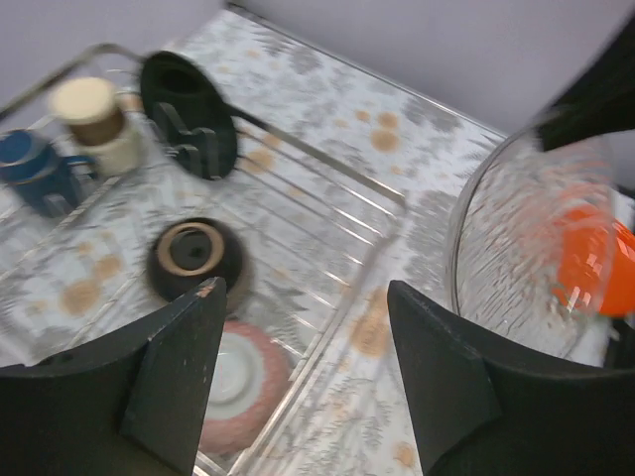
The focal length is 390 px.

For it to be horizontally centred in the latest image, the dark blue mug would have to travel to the right.
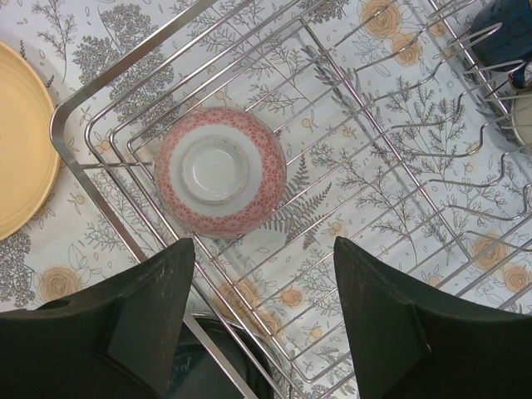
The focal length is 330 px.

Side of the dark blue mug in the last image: right.
